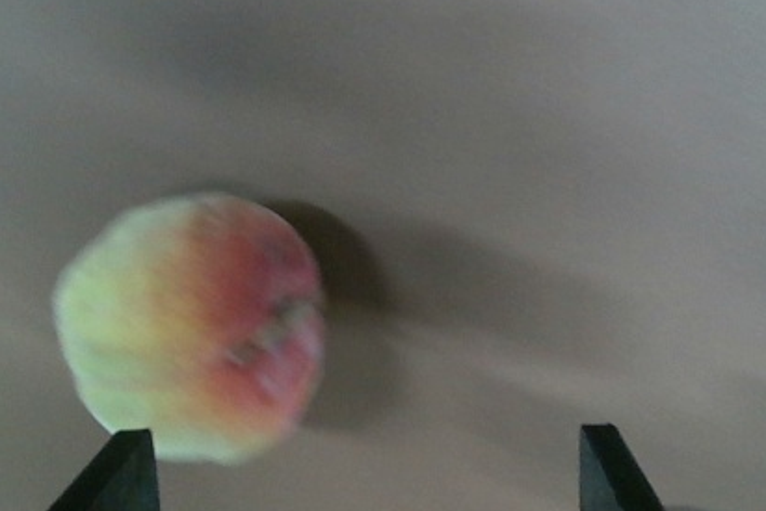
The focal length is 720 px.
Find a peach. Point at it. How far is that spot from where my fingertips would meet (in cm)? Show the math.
Where the fingertips would meet: at (369, 448), depth ≈ 16.4 cm
Peach: at (192, 324), depth ≈ 19.1 cm
Ahead = object depth - fingertip depth = 19.1 - 16.4 = 2.7 cm
Right of the fingertips ≈ -4.9 cm
Down from the fingertips ≈ -2.3 cm
Distance = √(ahead² + right² + down²) = √(2.7² + (-4.9)² + (-2.3)²) = 6.0 cm
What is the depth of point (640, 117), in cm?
20.7
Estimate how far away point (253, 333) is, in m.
0.200
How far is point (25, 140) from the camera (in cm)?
26.6
